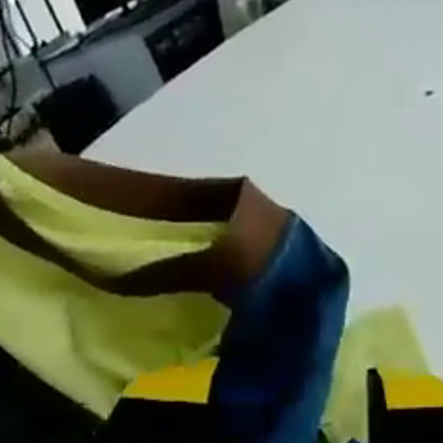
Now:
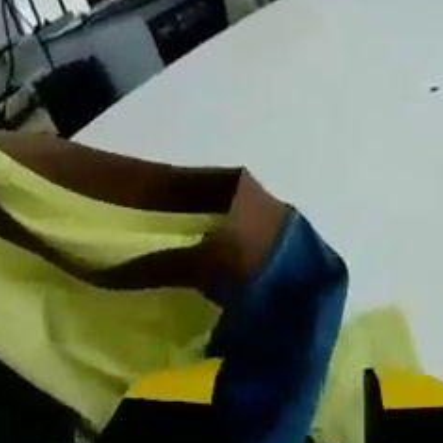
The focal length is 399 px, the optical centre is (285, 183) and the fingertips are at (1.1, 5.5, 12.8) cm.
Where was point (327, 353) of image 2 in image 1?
[332, 352]
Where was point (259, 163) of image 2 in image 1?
[258, 173]
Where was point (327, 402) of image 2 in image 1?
[334, 400]
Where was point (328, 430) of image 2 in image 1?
[338, 425]
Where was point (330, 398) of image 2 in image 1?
[337, 396]
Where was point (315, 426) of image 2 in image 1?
[325, 421]
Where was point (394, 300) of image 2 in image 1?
[398, 301]
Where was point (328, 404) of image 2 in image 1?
[336, 401]
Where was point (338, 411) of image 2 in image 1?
[346, 408]
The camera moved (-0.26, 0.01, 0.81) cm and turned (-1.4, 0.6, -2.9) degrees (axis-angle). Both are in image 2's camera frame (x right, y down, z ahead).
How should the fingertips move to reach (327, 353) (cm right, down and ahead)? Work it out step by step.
Match in image 1: (332, 352)
Lens distortion: too large to triangulate
Depth by eye: about 12.7 cm
Right of the camera: about 1.4 cm
Down from the camera: about 5.8 cm
Offset = (right, down, depth) - fingertips = (1.4, 5.8, 12.7) - (1.1, 5.5, 12.8) = (0.3, 0.3, -0.1) cm
Between the fingers? yes
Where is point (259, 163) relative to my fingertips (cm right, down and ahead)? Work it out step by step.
Match in image 1: (258, 173)
Lens distortion: small
With the camera's turn undone = (258, 173) rotated by (1.4, -0.6, 2.9) degrees = (255, 162)
Disparity in x = 255 - 259 = -4 px, too small to triangulate
Depth by eye: about 34.6 cm
Right of the camera = (x - centre x) * depth / focal length = (259 - 285) * 34.6 / 399 = -2.3 cm
Down from the camera = (y - centre y) * depth / focal length = (163 - 183) * 34.6 / 399 = -1.7 cm
Offset = (right, down, depth) - fingertips = (-2.3, -1.7, 34.6) - (1.1, 5.5, 12.8) = (-3.4, -7.2, 21.8) cm
Between the fingers? no
